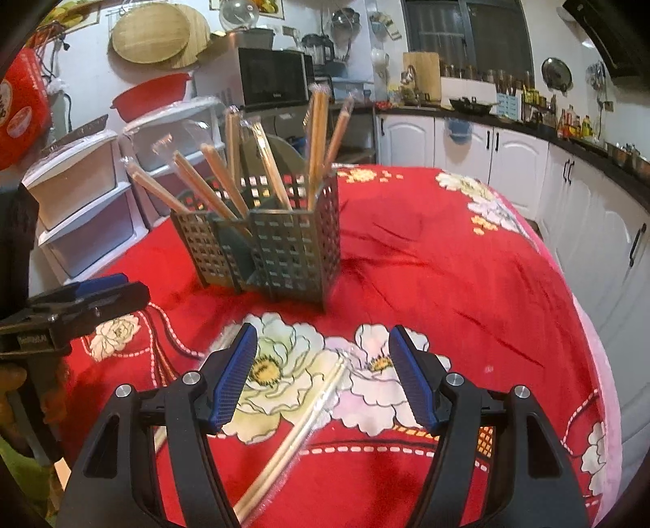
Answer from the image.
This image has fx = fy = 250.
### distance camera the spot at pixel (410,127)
approx. 144.4 cm

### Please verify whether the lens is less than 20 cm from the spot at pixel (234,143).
no

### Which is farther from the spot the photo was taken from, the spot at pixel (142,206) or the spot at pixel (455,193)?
the spot at pixel (142,206)

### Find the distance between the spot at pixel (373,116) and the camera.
approx. 151.4 cm

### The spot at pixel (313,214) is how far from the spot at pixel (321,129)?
approx. 6.9 cm

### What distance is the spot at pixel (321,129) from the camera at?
approx. 17.4 cm

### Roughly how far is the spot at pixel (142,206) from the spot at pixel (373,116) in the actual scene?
approx. 155.7 cm

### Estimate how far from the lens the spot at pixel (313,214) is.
approx. 18.8 cm

